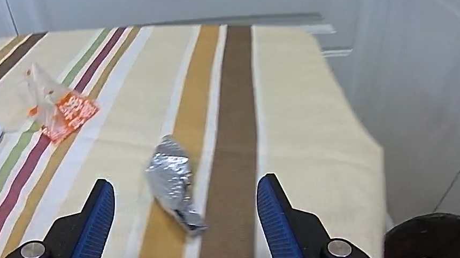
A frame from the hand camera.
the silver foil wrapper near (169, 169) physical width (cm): 2.3
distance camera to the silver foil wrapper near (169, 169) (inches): 7.5
